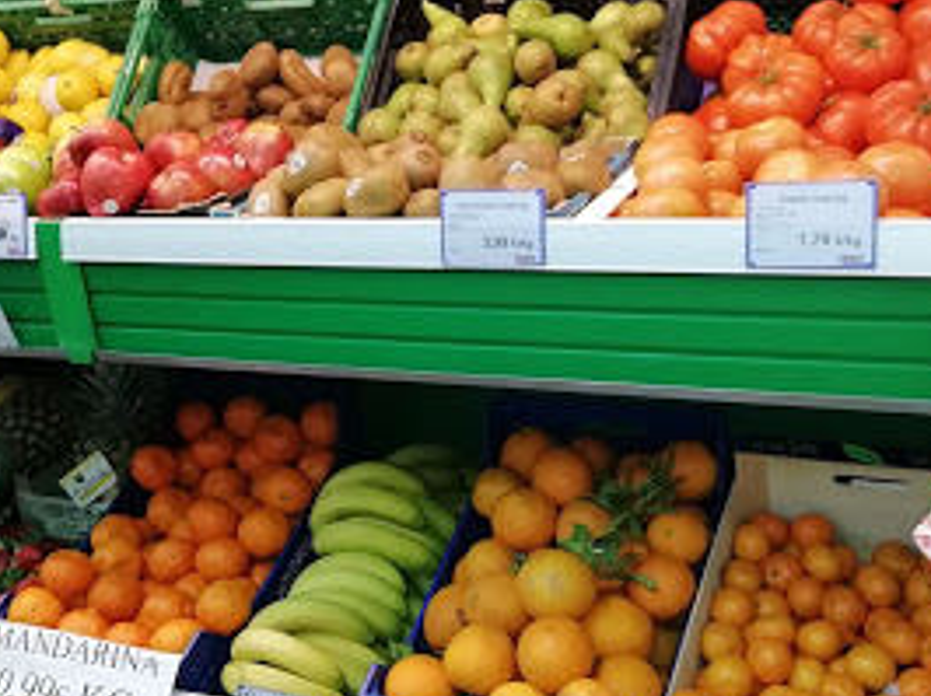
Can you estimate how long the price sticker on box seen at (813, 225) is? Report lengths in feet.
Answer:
I'd say 0.3 ft.
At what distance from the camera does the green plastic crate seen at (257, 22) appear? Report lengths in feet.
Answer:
It's roughly 6.6 ft from the lens.
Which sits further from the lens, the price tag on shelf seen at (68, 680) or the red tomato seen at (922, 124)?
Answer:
The price tag on shelf is further.
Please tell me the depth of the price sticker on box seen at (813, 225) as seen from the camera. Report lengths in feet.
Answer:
Estimated at 3.9 ft.
